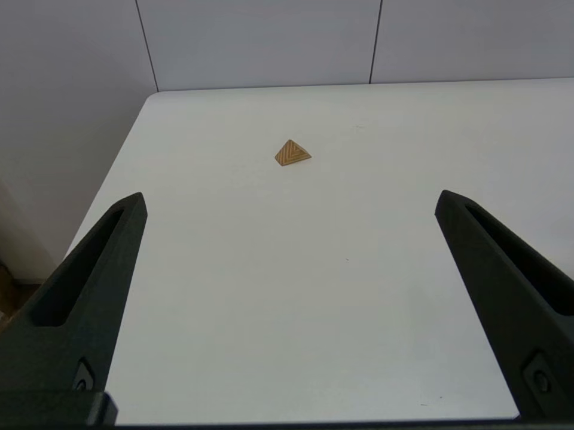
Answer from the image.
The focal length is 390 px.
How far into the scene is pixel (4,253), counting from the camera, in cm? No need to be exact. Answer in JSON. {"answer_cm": 108}
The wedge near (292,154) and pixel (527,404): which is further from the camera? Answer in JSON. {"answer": "wedge near (292,154)"}
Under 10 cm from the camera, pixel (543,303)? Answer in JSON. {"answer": true}
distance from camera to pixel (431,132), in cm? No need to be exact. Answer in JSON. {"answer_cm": 61}
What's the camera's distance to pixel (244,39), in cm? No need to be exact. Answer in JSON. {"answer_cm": 66}
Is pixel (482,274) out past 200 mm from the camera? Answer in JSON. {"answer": false}
